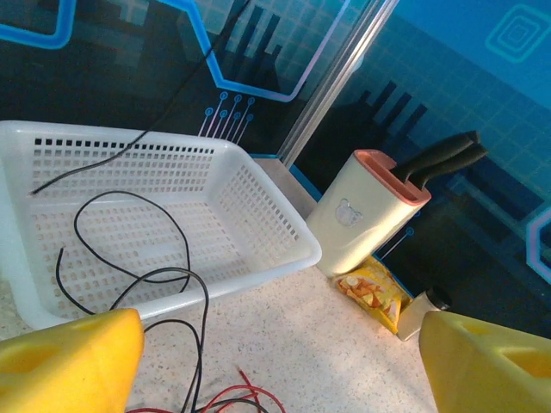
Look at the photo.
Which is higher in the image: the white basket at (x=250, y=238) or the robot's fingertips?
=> The white basket at (x=250, y=238) is higher in the image.
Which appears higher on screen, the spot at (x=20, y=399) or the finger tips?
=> In the image, the finger tips appear higher than the spot at (x=20, y=399).
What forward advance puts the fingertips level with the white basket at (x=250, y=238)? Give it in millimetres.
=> Roughly 385mm.
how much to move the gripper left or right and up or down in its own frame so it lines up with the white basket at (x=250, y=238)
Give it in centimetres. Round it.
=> The gripper should go 5cm left and 22cm down.
